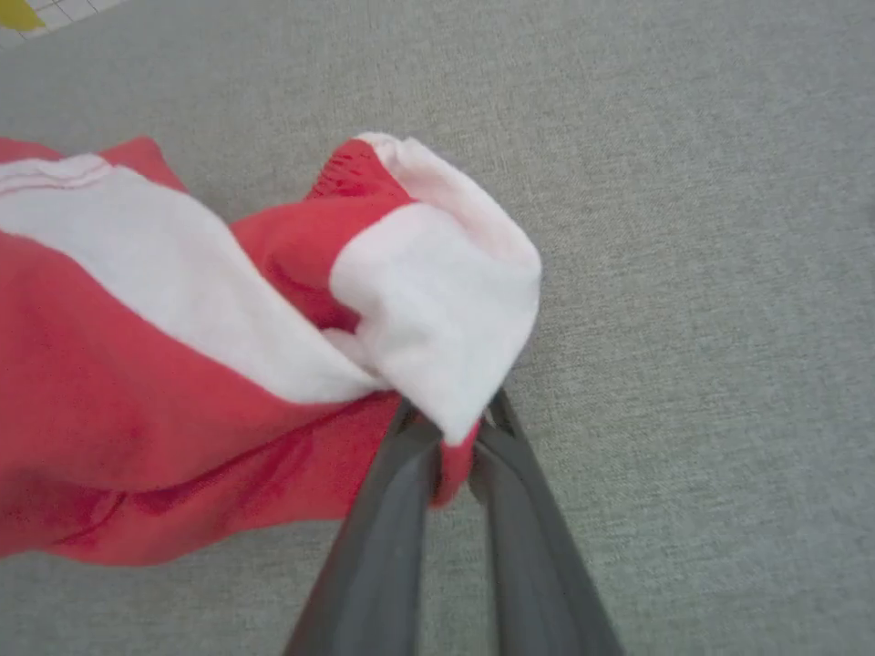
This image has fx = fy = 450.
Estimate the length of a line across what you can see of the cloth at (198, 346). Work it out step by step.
True span ~ 8.7 cm
Endpoints: (196, 199), (201, 547)
Span in pixels = sqrt((201 - 196)**2 + (547 - 199)**2) = 348 px
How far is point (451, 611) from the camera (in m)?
0.12
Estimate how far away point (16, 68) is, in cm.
26.0
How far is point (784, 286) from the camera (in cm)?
13.2
